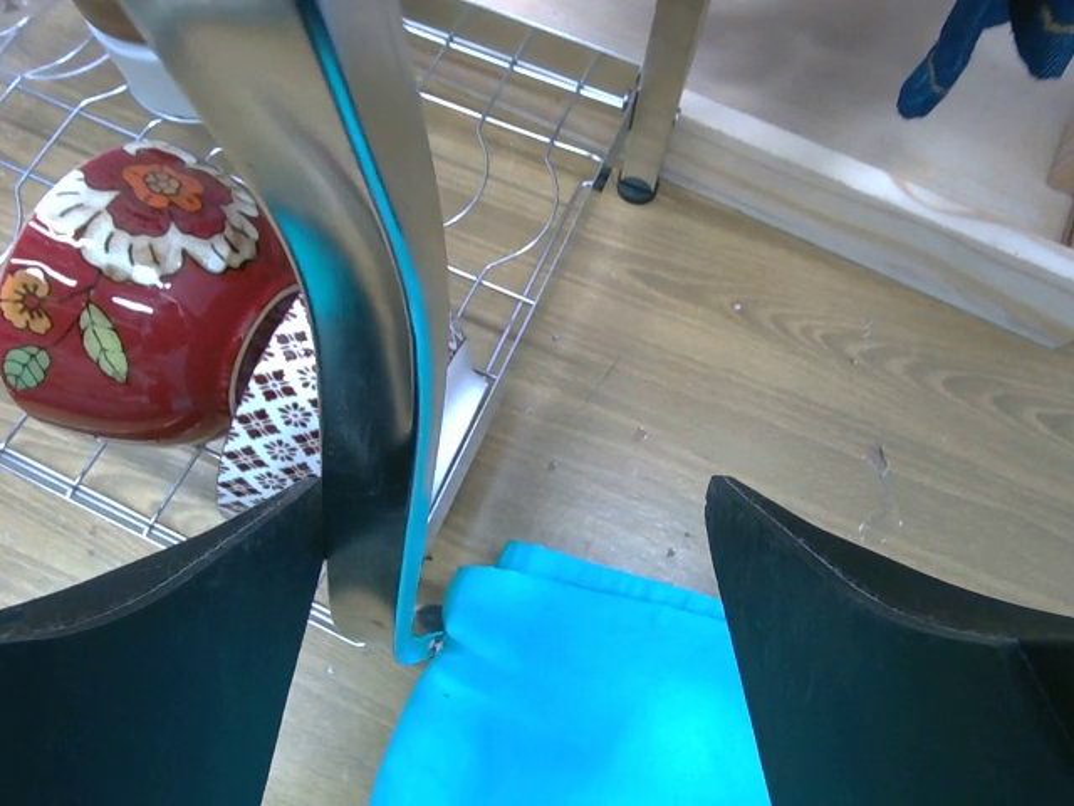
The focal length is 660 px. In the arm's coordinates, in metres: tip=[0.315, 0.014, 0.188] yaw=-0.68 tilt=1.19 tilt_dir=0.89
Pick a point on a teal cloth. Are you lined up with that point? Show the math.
Teal cloth: at (583, 684)
Spot straight below the gripper: (524, 551)
Error right in the image ≈ 0.023 m
Error up in the image ≈ -0.051 m
Image right, in the arm's axes = (cos(yaw), sin(yaw)) = (cos(-0.68), sin(-0.68)) = (0.778, -0.629)
Image up, in the arm's axes = (-sin(yaw), cos(yaw)) = (0.629, 0.778)
Move = error right × image right + error up × image up = 0.023 × (0.778, -0.629) + (-0.051) × (0.629, 0.778) = (-0.014, -0.054) m
Target = tip + move = (0.315, 0.014) + (-0.014, -0.054) = (0.301, -0.040) m
Distance to move = √((-0.014)² + (-0.054)²) = 0.056 m
Lined up (within 0.02 m)? 0.056 ≥ 0.02, so no
